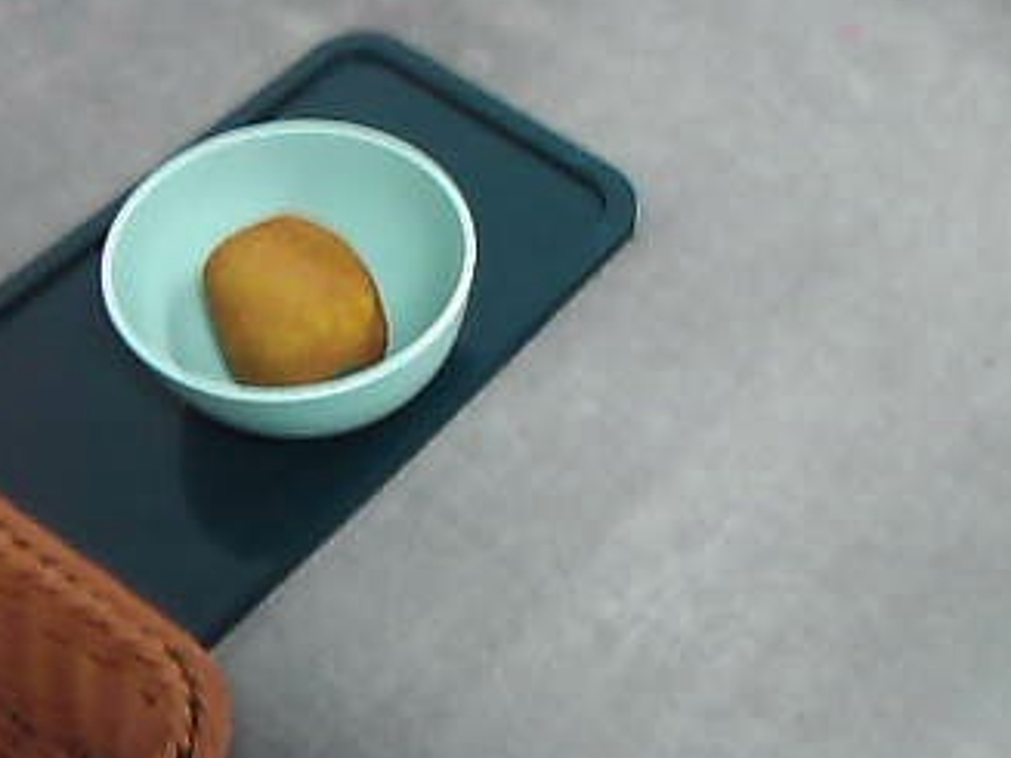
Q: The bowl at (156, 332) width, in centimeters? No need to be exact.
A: 12 centimeters
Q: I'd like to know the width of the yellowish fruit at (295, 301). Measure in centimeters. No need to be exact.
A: 5 centimeters
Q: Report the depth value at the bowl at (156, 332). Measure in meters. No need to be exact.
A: 0.48 meters
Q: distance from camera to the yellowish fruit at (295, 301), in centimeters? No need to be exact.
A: 47 centimeters
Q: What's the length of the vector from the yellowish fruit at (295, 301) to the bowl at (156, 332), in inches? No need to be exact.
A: 2 inches
